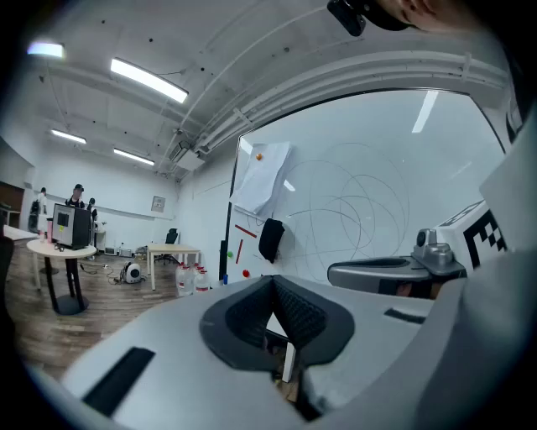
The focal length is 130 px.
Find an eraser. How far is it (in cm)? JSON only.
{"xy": [270, 239], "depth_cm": 37.1}
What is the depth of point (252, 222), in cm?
48.7
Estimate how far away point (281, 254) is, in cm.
39.8
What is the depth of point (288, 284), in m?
0.090
